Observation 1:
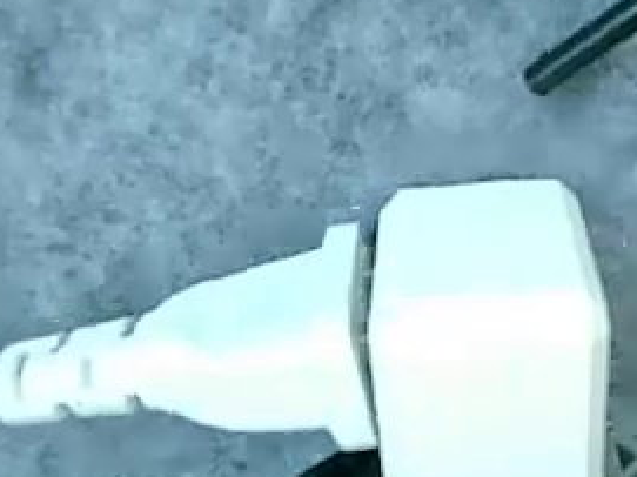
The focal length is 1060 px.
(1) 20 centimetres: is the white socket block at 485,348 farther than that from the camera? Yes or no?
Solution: no
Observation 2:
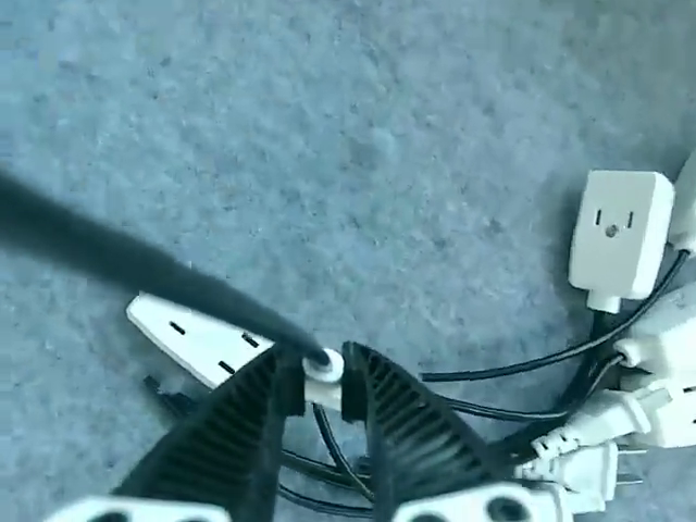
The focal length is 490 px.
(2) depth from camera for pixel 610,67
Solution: about 23.2 centimetres
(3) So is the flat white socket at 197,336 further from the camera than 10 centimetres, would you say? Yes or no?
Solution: yes
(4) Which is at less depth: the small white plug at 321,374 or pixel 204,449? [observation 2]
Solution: pixel 204,449
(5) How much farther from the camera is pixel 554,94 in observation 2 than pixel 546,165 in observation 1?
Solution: 11.2 centimetres
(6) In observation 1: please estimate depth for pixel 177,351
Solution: about 11.1 centimetres
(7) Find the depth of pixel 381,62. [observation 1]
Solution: about 11.0 centimetres
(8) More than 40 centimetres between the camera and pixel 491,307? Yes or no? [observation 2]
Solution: no
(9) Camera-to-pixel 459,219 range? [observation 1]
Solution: about 10.7 centimetres
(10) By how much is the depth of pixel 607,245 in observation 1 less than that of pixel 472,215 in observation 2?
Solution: 9.2 centimetres
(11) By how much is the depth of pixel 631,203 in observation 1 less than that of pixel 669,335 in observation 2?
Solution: 7.0 centimetres
